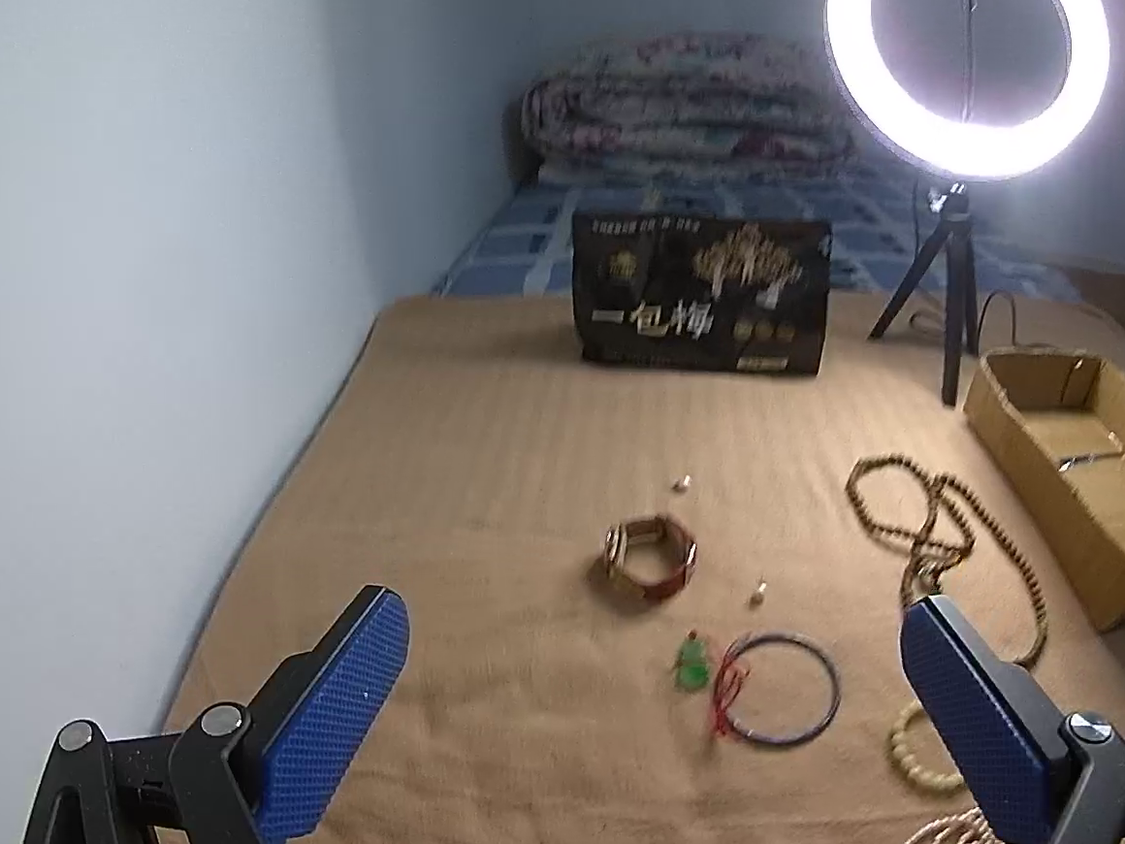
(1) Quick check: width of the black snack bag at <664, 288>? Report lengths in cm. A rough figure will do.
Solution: 14
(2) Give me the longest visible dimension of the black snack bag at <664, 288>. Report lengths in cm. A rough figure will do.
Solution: 23
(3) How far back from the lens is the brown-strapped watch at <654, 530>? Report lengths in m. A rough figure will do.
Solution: 0.39
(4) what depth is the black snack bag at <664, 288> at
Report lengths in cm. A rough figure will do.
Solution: 53
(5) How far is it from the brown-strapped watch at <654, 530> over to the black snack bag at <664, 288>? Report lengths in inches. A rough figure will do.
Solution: 10
